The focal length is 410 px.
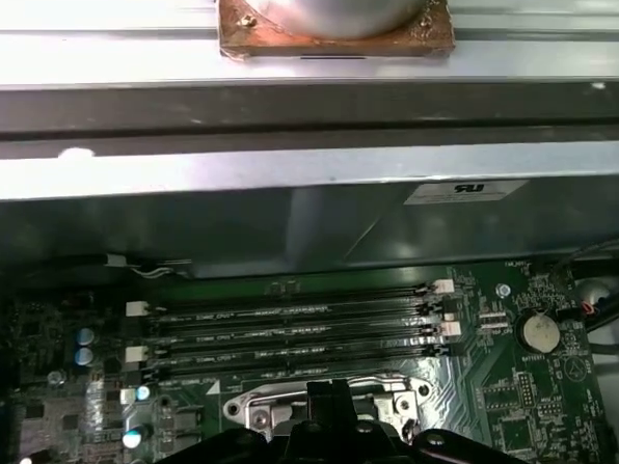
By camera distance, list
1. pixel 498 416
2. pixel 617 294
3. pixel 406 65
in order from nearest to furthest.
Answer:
pixel 498 416
pixel 617 294
pixel 406 65

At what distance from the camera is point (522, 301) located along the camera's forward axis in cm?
22.3

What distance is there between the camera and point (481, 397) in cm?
20.7

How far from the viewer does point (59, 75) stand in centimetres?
24.9

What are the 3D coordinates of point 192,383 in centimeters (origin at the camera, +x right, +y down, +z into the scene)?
(-5.6, 7.3, 19.5)

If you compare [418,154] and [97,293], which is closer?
[418,154]

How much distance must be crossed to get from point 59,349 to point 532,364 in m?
0.238

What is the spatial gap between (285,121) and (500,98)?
39 mm

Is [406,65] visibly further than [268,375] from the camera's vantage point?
Yes

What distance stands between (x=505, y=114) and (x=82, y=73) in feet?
0.855

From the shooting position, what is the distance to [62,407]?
187 mm

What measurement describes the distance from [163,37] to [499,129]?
0.835 feet

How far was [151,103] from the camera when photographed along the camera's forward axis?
68 mm

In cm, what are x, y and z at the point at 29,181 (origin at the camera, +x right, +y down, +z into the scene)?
(-4.4, -0.8, 6.4)

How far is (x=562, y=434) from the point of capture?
0.207 meters

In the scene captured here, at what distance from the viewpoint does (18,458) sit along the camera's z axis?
180 millimetres

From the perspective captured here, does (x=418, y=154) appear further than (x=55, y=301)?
No

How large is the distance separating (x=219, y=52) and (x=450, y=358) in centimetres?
23.0

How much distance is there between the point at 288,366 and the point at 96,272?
98 millimetres

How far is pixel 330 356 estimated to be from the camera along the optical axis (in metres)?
0.204

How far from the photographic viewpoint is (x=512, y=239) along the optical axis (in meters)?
0.182

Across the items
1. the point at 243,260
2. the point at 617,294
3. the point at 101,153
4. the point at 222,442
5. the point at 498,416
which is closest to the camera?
the point at 101,153

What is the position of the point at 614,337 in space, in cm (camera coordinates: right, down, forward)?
(17.8, 6.2, 23.9)
